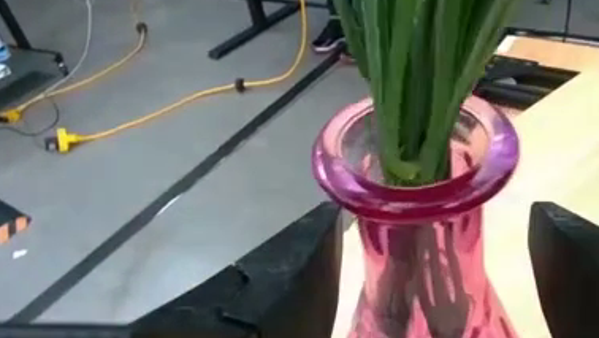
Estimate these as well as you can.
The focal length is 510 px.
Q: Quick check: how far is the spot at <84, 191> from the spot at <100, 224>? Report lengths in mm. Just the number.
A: 245
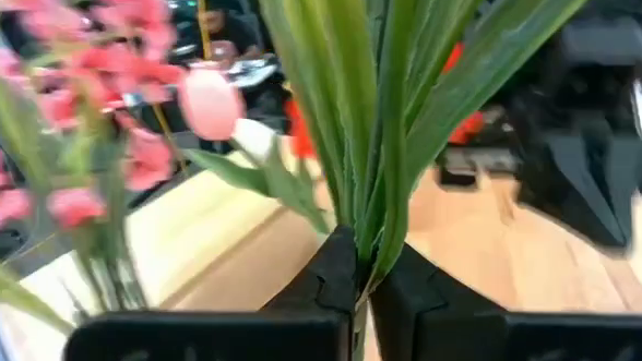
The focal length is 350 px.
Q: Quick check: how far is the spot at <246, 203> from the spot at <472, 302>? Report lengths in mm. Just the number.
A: 379
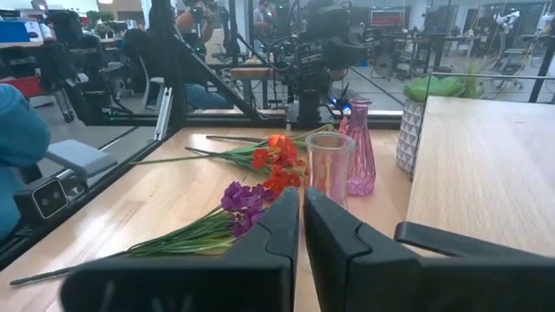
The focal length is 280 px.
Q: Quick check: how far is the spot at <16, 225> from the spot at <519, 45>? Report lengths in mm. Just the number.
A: 4656
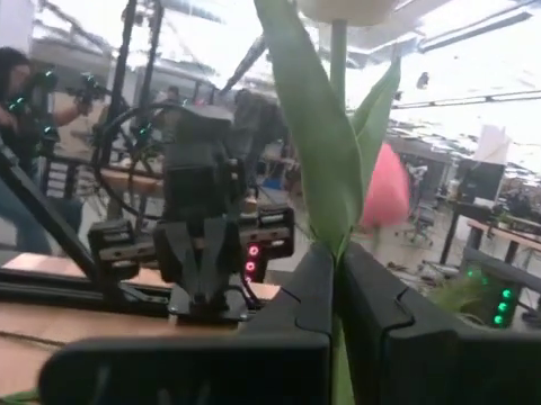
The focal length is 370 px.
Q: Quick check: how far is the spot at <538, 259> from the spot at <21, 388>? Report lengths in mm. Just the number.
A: 3593
